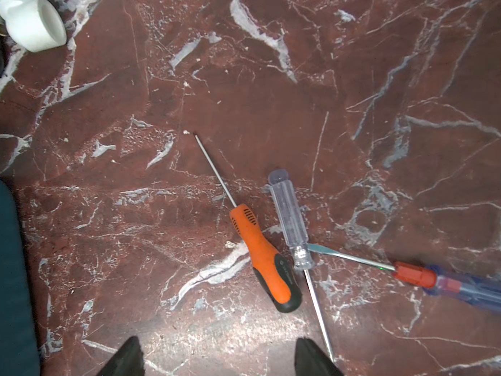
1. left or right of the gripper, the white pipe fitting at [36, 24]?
Left.
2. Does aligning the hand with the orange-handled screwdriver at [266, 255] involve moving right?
Yes.
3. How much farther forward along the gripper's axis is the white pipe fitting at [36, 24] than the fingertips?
0.193 m.
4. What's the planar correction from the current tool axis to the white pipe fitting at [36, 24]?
0.160 m to the left, then 0.131 m up.
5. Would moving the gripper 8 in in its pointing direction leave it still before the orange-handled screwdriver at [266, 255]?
No.
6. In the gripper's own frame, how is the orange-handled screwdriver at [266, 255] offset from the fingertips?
0.036 m to the right, then 0.020 m down, then 0.088 m forward.
